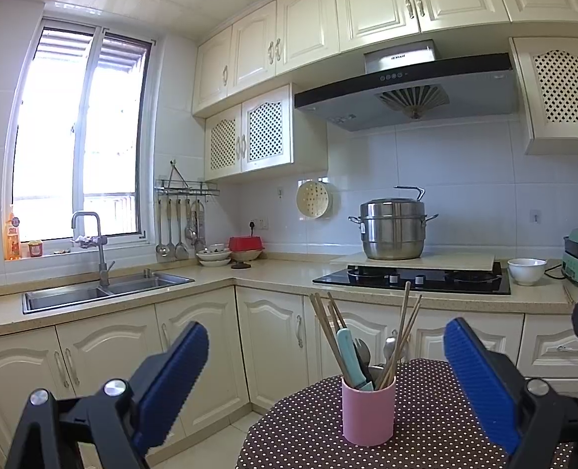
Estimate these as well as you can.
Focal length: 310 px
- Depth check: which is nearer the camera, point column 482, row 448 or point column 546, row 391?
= point column 546, row 391
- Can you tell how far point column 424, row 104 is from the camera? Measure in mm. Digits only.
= 1173
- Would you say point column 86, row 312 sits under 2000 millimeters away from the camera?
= yes
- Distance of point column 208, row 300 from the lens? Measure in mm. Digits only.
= 1334
